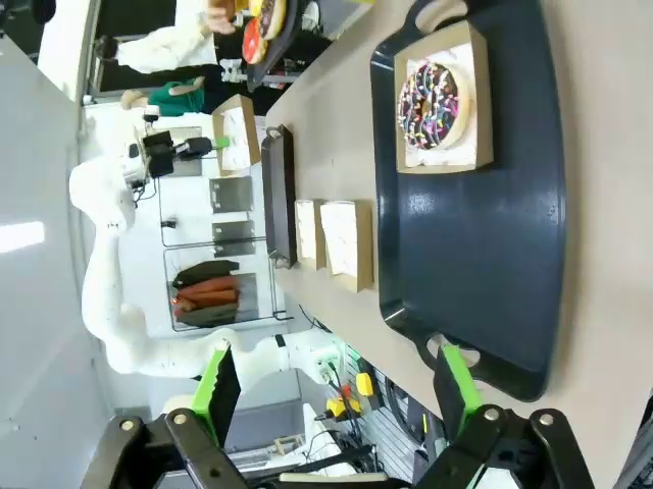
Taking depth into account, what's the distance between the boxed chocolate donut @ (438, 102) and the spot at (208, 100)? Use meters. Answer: ~2.972 meters
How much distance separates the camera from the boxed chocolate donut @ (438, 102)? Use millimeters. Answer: ~326 millimeters
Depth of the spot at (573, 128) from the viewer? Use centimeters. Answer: ~23.6 centimeters
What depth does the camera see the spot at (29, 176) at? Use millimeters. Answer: ~2542 millimeters
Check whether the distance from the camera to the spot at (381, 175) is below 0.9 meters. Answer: yes
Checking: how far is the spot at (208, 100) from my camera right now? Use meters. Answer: ~2.837 meters
